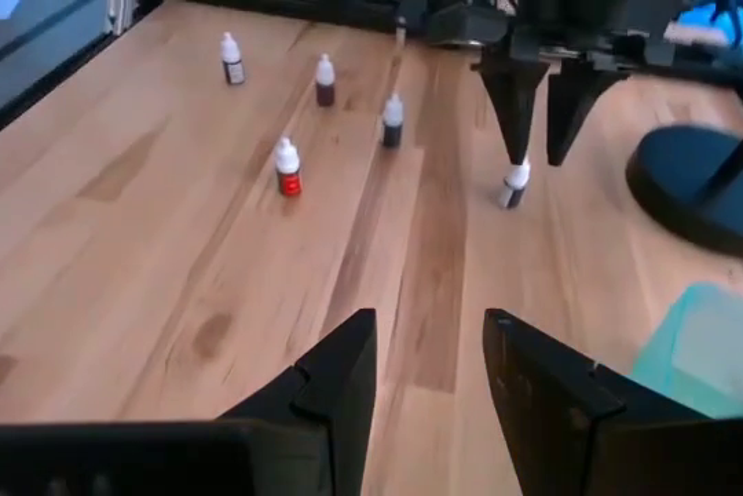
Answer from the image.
The forward distance from the fingertips along the approach axis to the teal bin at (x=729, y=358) is 14 cm.
The sideways and vertical offset from the gripper's axis to the teal bin is 20 cm right and 10 cm down.
